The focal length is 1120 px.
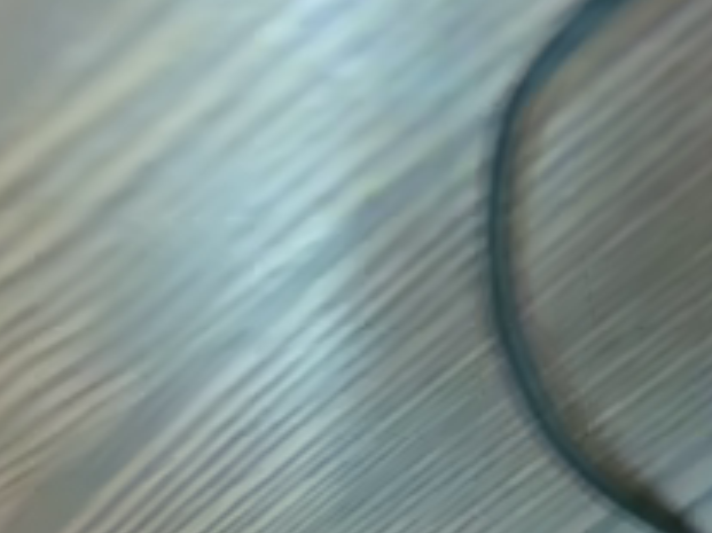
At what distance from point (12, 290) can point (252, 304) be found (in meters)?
0.063

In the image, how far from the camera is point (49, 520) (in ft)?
0.934

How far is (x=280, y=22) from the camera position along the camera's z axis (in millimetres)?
261

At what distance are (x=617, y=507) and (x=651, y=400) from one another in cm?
2.7

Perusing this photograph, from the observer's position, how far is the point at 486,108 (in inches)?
10.19

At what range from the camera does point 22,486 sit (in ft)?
0.933

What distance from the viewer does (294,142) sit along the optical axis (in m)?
0.265

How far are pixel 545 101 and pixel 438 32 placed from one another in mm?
28

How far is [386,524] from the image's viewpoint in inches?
10.79

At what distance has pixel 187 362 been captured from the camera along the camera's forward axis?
0.901ft

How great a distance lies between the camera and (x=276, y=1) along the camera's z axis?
26.1 centimetres

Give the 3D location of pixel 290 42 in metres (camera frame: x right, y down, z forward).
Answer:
(-0.016, -0.050, 0.262)

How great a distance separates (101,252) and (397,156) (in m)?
0.076

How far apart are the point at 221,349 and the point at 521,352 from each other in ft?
0.235

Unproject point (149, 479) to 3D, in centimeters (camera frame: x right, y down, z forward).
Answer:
(-5.3, 5.5, 28.0)

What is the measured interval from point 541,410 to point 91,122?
0.418ft

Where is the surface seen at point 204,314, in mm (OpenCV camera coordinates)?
(-38, 12, 273)

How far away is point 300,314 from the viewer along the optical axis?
0.886ft
